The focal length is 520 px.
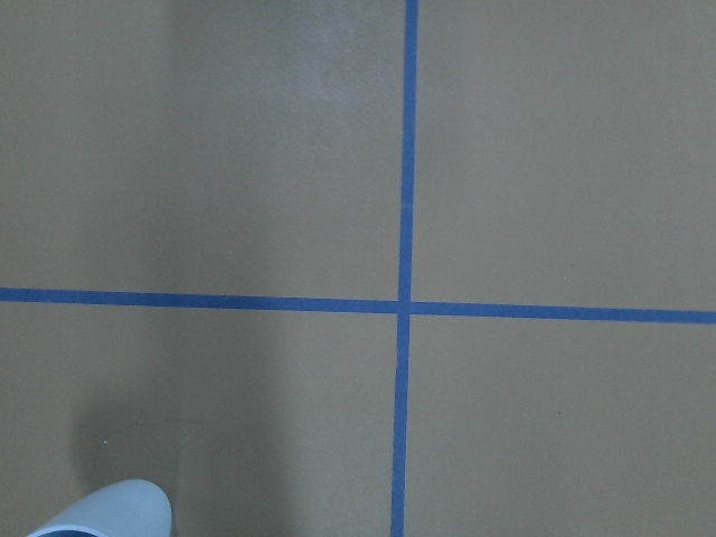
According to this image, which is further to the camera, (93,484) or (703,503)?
(703,503)

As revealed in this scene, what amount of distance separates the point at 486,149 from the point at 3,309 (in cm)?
39.0

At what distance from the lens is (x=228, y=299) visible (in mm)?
397

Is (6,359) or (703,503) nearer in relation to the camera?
(6,359)

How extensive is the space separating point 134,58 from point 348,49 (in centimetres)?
16.5

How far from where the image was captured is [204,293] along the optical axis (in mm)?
396

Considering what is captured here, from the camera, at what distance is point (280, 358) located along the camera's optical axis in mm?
399

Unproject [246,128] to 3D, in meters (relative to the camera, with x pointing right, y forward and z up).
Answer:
(-0.087, 0.401, 0.108)

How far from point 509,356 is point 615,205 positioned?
151 mm

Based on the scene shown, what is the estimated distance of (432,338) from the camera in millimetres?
408

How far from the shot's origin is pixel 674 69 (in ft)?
1.397

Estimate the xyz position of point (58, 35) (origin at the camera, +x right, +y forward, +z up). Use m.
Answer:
(-0.228, 0.392, 0.177)

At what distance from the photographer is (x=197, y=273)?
1.299 feet

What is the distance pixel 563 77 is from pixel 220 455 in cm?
40.4

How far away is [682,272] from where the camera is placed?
0.423 meters

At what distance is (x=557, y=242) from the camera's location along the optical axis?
0.416 meters

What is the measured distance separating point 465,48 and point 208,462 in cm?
38.2

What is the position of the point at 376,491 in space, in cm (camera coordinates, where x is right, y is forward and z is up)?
(1.4, 40.2, -17.6)

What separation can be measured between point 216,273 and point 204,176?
76 mm

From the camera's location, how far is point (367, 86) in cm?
40.8
